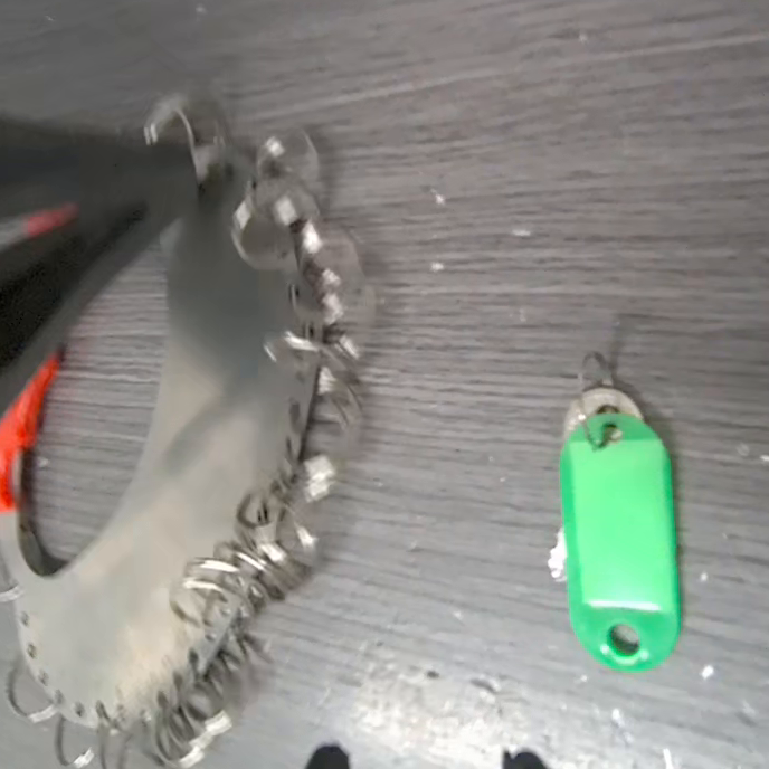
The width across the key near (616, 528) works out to 2.3 centimetres.
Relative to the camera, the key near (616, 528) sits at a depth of 15.0 centimetres.
